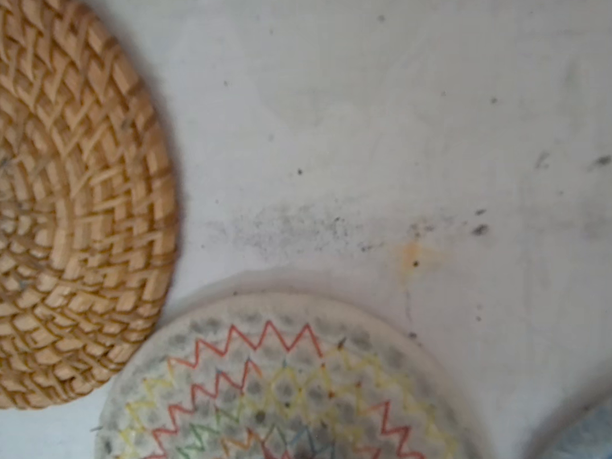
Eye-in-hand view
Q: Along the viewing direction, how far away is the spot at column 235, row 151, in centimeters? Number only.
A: 9.3
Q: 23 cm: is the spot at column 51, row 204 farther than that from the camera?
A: No
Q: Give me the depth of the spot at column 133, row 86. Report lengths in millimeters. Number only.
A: 92
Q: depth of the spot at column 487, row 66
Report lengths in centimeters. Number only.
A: 8.4
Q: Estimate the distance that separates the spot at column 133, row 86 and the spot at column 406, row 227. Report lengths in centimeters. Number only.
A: 7.1
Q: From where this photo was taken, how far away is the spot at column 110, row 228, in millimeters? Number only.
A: 97
